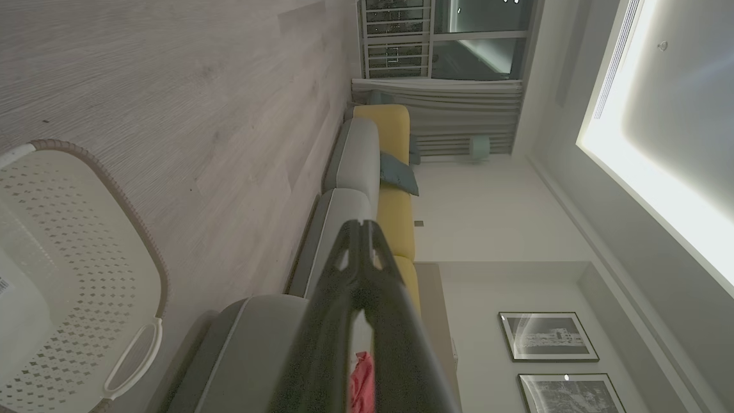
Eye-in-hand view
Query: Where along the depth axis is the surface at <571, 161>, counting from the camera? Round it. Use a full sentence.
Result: The distance from the camera to the surface at <571, 161> is 3.8 meters.
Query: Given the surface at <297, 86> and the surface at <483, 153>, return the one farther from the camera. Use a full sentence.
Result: From the camera's viewpoint, the farther of the surface at <297, 86> and the surface at <483, 153> is the surface at <483, 153>.
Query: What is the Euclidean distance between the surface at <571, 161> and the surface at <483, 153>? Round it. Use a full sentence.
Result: A straight line from the surface at <571, 161> to the surface at <483, 153> would be 1.1 meters long.
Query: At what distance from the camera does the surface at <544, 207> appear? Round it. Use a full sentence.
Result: In camera coordinates, the surface at <544, 207> has a depth of 3.6 meters.
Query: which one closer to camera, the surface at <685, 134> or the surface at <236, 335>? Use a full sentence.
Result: Weighing the surface at <685, 134> against the surface at <236, 335> for camera distance, the nearer is the surface at <236, 335>.
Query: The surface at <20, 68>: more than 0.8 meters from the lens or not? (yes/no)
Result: no
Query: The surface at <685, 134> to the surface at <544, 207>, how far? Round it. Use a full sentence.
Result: The Euclidean distance from the surface at <685, 134> to the surface at <544, 207> measures 1.4 meters.
